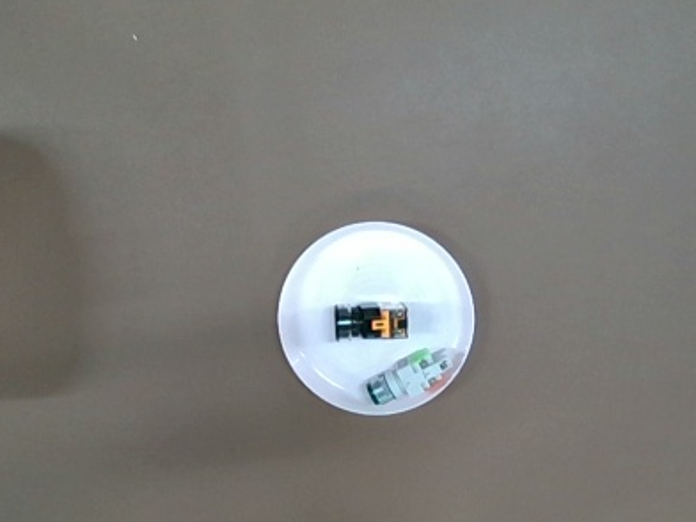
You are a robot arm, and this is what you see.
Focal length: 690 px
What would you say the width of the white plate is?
0.184 m

